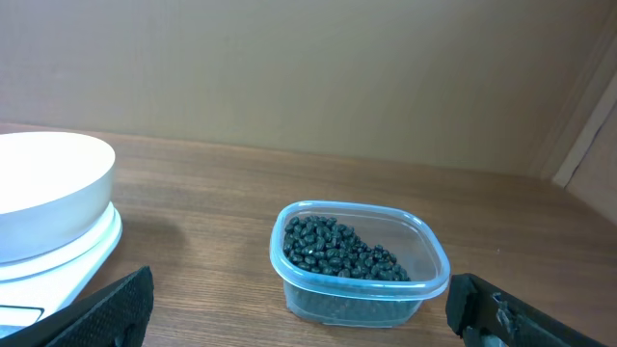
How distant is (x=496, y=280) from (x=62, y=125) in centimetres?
78.8

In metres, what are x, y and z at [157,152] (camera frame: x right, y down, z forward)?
(-0.266, -0.036, 0.562)

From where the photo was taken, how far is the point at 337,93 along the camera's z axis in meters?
0.589

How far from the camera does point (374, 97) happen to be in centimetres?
59.2

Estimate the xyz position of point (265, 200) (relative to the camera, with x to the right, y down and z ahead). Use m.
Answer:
(-0.059, 0.042, 0.464)

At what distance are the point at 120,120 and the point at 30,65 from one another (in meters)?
0.171

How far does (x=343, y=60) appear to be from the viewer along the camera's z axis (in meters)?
0.561

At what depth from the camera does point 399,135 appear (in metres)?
0.626

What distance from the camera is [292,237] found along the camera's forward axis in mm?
300

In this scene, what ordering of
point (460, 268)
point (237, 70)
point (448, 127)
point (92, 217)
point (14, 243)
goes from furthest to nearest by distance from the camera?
point (448, 127) → point (237, 70) → point (460, 268) → point (92, 217) → point (14, 243)

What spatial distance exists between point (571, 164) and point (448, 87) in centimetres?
31.0

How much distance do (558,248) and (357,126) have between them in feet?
1.219

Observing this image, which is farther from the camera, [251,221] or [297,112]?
[297,112]

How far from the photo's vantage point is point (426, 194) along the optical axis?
53.8 cm

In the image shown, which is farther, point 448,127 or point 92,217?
point 448,127

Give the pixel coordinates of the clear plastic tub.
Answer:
[436, 259]

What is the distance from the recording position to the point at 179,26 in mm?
536

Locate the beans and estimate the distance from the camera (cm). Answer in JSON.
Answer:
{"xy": [337, 253], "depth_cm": 29.2}

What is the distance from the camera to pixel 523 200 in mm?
562
